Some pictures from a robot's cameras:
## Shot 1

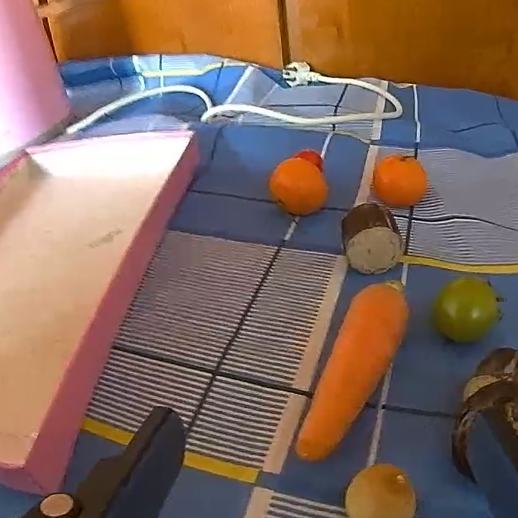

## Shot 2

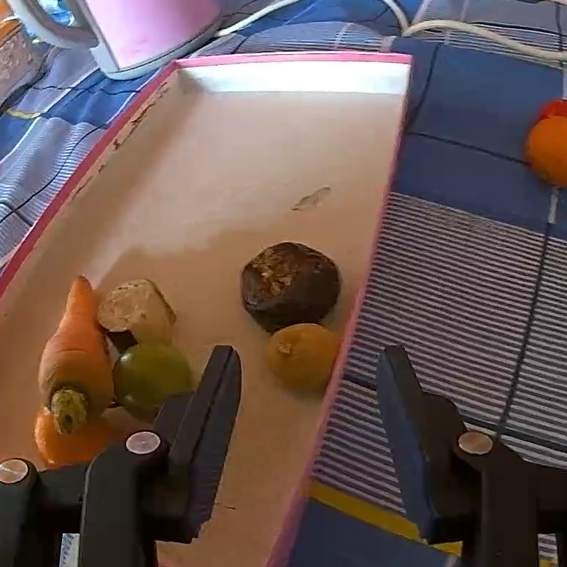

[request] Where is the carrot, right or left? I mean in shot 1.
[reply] Right
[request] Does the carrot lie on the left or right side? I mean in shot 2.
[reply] Left
